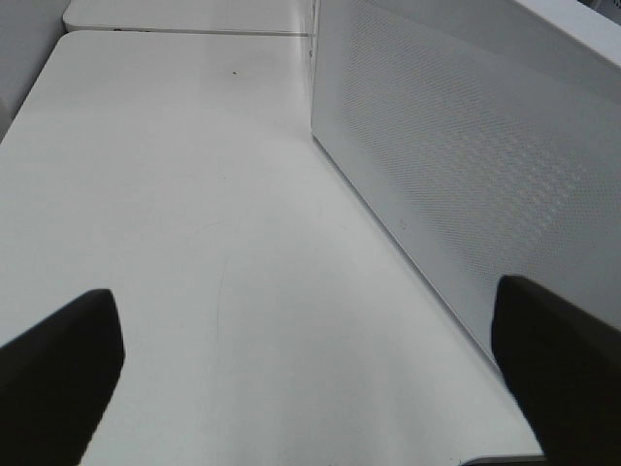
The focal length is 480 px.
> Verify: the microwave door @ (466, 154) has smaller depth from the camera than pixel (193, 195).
yes
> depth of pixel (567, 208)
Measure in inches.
10.4 inches
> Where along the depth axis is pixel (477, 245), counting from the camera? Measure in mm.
342 millimetres
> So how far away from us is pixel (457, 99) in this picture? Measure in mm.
314 millimetres
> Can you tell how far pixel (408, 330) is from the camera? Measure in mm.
388 millimetres
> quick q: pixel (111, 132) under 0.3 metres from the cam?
no
